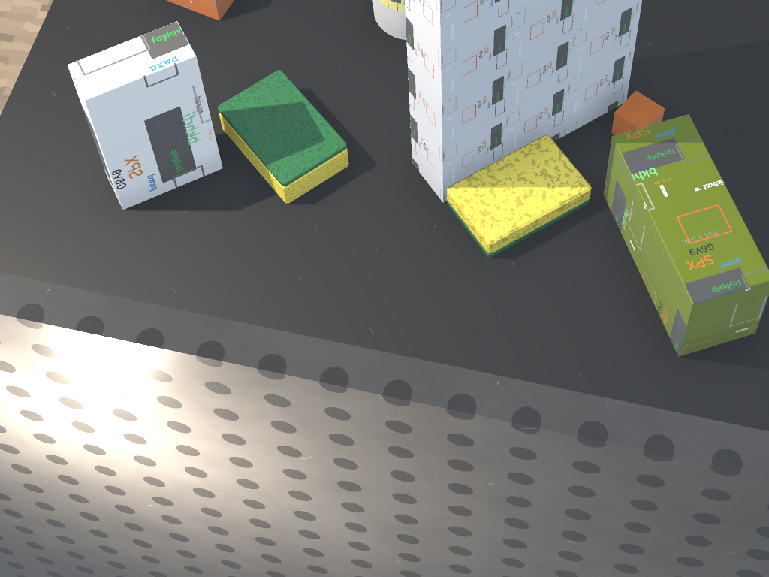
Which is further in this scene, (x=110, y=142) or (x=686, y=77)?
(x=686, y=77)

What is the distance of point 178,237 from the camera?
134.6cm

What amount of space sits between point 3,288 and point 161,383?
82mm

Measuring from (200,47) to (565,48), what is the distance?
0.38m

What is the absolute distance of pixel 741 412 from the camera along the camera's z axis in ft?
4.07

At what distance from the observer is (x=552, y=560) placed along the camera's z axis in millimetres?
759

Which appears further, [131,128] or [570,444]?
[131,128]

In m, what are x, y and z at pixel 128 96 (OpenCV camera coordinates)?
(-0.208, -0.156, 1.242)

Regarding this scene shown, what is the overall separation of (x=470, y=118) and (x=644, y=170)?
0.15 m

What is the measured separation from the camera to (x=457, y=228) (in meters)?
1.34

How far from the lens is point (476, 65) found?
3.975ft

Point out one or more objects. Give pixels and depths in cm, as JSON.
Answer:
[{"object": "box", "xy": [686, 235], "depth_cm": 122.0}]

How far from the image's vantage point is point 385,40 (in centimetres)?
144.6

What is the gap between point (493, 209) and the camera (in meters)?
1.32

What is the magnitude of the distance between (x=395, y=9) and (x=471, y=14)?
268 mm

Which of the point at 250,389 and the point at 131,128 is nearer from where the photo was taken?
the point at 250,389

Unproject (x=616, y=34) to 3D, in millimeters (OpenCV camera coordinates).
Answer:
(196, -215, 1296)

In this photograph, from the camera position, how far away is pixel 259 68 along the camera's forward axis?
1.44m
